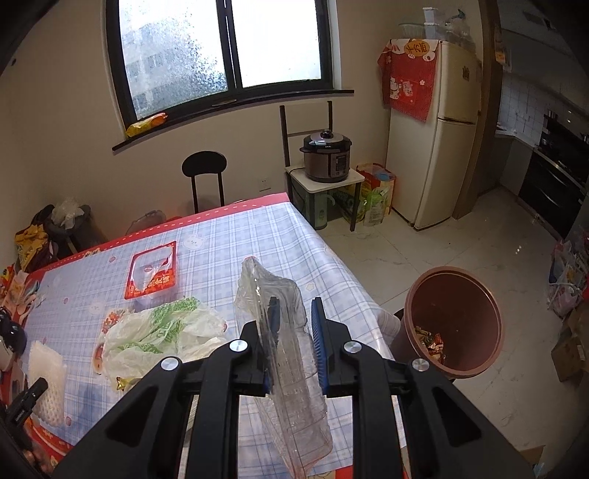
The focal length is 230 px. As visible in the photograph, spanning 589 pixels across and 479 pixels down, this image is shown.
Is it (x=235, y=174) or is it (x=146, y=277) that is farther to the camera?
(x=235, y=174)

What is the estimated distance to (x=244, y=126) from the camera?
1227 mm

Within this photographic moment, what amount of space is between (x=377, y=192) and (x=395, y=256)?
464mm

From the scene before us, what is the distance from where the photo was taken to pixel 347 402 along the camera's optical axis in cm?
25.0

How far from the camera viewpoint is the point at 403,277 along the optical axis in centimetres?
127.1

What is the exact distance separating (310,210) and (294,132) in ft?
1.773

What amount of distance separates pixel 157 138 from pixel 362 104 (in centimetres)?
140.3

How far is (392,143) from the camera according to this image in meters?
1.466

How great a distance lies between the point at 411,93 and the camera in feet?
3.470

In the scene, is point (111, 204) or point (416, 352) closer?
point (416, 352)

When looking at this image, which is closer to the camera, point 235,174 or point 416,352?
point 416,352

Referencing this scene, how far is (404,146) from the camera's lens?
4.464 feet

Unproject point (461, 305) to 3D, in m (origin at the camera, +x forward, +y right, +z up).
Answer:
(0.445, 0.427, -0.153)

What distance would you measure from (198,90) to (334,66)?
930 mm

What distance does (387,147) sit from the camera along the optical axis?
154.4 centimetres

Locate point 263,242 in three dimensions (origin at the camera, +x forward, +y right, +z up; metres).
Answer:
(0.511, -0.067, 0.007)

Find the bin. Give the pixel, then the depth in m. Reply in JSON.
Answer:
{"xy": [455, 321], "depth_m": 0.469}

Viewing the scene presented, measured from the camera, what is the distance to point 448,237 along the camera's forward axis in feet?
4.853
